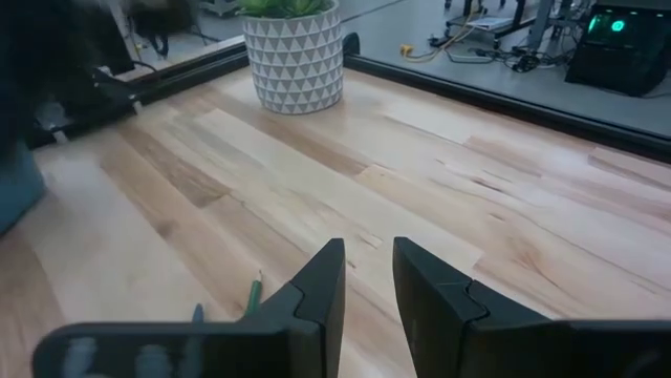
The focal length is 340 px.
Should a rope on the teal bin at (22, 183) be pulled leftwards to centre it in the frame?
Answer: no
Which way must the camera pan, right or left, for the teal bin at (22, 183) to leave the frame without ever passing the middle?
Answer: right
